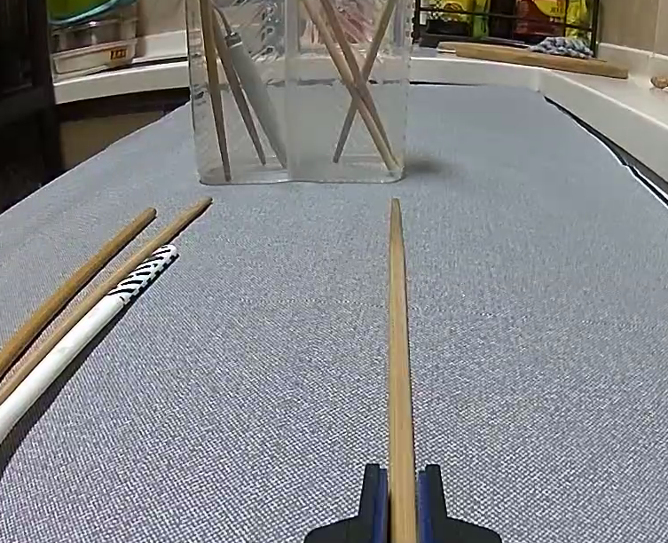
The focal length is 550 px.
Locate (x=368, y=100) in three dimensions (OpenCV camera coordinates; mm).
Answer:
(20, -112, 344)

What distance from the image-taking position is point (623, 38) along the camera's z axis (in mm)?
924

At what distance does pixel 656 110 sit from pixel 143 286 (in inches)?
18.25

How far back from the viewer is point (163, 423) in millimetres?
154

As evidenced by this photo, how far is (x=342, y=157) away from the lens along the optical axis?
359mm

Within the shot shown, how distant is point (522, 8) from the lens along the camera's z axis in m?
1.068

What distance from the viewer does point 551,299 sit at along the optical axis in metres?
0.212

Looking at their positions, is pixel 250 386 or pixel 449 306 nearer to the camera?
pixel 250 386

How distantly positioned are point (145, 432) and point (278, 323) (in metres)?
0.069

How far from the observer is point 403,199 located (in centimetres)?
32.5

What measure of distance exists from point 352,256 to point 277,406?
108mm

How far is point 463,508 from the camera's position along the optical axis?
0.398 ft

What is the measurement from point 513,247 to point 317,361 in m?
0.130

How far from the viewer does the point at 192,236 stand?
0.283 meters

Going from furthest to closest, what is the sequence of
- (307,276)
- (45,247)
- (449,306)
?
1. (45,247)
2. (307,276)
3. (449,306)

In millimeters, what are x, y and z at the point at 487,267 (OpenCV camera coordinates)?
(69, -3, 240)

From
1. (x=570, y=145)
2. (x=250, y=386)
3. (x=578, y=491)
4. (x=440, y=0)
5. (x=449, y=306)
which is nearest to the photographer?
(x=578, y=491)

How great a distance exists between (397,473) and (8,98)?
88.2cm

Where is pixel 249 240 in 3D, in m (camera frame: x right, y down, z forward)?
(-0.043, -0.016, 0.275)

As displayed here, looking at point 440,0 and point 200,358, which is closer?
point 200,358

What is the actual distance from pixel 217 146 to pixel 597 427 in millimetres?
300

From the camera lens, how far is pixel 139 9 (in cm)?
131.6

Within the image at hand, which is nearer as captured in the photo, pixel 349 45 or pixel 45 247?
pixel 45 247
